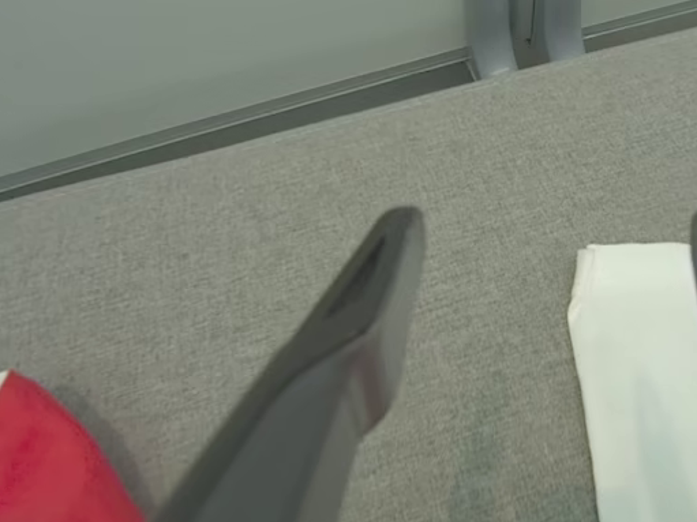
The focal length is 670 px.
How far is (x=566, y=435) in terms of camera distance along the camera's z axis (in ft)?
0.690

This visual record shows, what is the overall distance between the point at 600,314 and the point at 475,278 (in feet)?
0.155

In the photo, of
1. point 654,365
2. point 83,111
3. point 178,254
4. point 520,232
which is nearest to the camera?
point 654,365

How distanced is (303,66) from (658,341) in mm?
490

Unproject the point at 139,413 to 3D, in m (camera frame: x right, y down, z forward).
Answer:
(-0.065, 0.049, 0.247)

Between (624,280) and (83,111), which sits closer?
(624,280)

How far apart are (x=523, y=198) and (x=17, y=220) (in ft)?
0.662

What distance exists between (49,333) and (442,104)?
6.72 inches

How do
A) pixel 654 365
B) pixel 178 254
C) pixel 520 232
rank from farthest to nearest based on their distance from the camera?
pixel 178 254 → pixel 520 232 → pixel 654 365

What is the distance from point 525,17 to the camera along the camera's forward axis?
60.3 cm

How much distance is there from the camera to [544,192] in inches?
10.04

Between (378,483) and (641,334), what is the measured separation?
0.320ft

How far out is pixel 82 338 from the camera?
0.267m

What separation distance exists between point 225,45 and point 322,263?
15.50 inches

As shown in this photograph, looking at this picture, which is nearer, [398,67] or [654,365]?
[654,365]

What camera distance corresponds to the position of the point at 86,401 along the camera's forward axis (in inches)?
9.98

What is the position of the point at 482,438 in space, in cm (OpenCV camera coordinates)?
(4.2, 5.7, 21.6)

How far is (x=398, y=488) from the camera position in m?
0.216

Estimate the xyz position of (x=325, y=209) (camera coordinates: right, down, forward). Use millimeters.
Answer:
(-8, -21, 274)

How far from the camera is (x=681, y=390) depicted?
0.205 m

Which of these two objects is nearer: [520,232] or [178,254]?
[520,232]

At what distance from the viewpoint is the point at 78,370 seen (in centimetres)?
26.0

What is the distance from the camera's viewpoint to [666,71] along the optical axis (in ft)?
0.931
